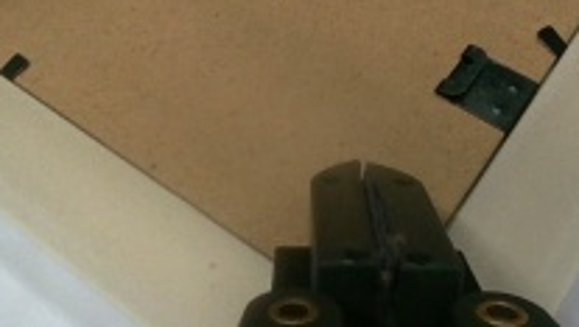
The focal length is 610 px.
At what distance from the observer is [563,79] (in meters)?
0.13

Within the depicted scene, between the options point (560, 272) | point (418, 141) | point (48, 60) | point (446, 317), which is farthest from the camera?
point (48, 60)

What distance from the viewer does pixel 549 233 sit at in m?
0.11

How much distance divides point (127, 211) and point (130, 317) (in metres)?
0.03

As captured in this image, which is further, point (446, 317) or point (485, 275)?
point (485, 275)

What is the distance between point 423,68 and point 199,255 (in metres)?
0.07

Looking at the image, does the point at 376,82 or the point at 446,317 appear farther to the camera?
the point at 376,82

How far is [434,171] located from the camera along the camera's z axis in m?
0.12

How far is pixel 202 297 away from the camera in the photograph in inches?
4.20

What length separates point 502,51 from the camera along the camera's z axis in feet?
0.47

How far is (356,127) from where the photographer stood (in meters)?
0.14

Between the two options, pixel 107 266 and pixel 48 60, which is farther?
pixel 48 60

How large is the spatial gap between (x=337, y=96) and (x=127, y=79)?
53 millimetres

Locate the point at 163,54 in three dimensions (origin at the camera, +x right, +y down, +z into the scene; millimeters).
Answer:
(-32, -28, 158)

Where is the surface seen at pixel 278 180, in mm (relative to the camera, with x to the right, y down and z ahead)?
(-2, 4, 127)

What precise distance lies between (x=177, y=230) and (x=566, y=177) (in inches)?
2.98

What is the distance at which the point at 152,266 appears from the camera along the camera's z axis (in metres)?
0.11

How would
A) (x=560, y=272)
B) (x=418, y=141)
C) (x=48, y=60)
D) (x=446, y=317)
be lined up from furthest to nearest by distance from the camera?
(x=48, y=60), (x=418, y=141), (x=560, y=272), (x=446, y=317)

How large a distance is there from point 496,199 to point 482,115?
25mm

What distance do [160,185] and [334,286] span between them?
0.194ft

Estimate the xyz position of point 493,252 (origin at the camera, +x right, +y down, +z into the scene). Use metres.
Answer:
(0.036, 0.016, 0.107)

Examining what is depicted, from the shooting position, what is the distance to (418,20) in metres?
0.16

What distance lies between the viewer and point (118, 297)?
0.355 ft
